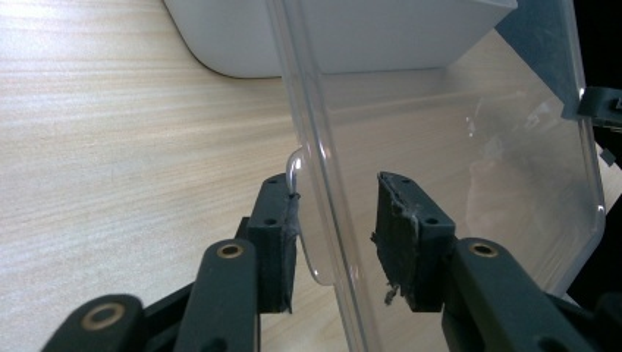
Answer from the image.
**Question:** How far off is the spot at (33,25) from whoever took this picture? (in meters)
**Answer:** Roughly 0.151 meters from the viewpoint.

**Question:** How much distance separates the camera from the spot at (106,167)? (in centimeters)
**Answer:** It's roughly 13.3 centimeters from the lens.

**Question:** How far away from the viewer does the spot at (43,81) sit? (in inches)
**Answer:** About 5.5 inches from the camera.

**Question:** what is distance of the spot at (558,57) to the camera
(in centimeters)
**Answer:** Roughly 27.2 centimeters.

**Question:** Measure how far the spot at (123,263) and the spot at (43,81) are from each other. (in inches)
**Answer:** Roughly 3.6 inches.

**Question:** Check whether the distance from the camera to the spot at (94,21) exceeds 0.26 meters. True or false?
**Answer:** False

